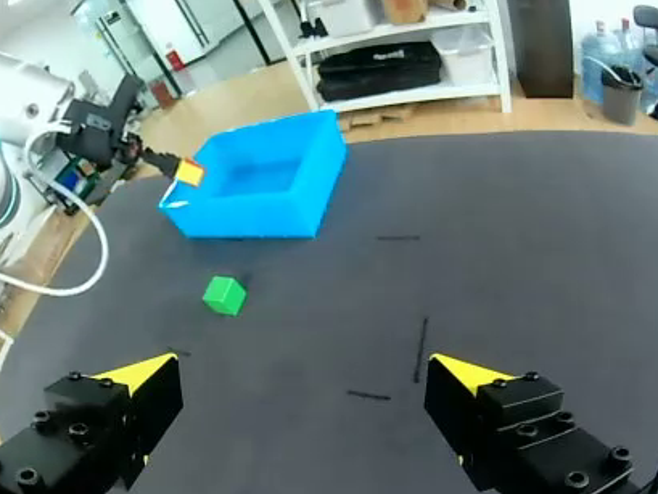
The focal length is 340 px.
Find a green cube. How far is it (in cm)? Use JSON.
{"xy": [224, 293], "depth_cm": 34.9}
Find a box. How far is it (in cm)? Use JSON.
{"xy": [261, 179], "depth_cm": 51.5}
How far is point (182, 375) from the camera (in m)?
0.331
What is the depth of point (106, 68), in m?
3.771
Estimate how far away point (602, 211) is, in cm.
25.7
